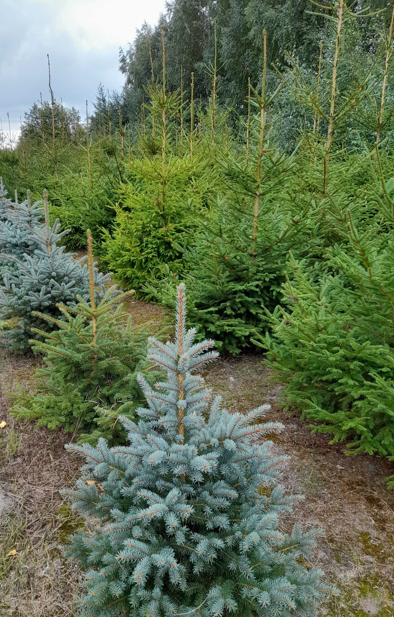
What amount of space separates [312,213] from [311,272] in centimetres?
62

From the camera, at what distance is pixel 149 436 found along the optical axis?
4.75 feet

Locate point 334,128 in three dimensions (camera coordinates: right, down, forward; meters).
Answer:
(1.41, -1.85, 3.92)

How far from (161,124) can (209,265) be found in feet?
9.32

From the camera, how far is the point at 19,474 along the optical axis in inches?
94.5

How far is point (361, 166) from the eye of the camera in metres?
4.58

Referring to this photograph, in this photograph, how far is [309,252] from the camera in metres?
3.85

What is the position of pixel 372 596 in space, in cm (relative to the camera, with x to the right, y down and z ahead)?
(78, 128, 177)

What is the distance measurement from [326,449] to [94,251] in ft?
18.9

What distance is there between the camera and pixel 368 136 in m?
9.84

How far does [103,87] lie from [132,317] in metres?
17.5

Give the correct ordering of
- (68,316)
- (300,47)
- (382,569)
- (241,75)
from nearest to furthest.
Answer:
(382,569) → (68,316) → (300,47) → (241,75)

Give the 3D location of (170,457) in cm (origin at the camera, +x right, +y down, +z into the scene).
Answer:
(-9, 52, 136)

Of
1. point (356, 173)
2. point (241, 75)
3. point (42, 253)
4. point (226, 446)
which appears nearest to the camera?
point (226, 446)

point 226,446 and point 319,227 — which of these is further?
point 319,227

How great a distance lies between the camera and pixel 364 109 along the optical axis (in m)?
6.24

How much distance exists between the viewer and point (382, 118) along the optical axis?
498cm

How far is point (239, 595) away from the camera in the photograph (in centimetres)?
142

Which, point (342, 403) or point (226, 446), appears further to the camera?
point (342, 403)

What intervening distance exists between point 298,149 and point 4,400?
4.04 m

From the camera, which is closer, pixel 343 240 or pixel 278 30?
pixel 343 240

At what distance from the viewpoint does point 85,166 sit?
28.2 feet

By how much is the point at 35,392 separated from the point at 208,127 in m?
7.44
